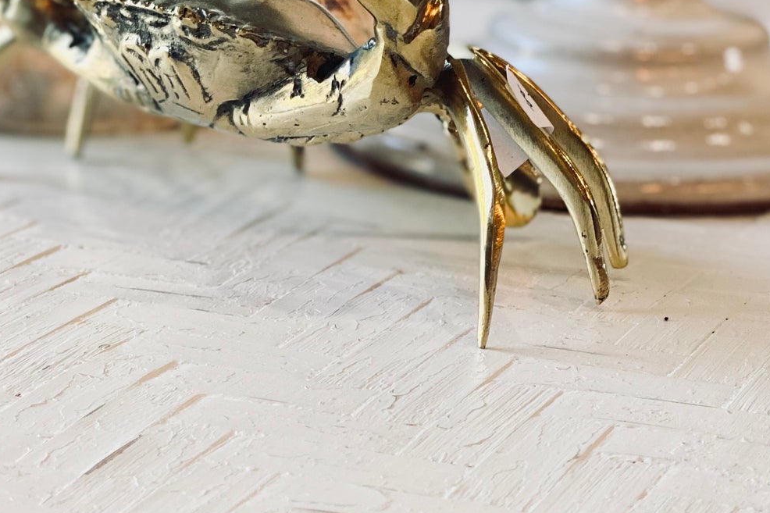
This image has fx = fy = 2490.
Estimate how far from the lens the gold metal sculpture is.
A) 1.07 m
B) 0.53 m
B

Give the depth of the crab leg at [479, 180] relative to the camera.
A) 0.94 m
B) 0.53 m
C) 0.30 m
B

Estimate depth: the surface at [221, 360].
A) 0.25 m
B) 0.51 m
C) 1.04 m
B

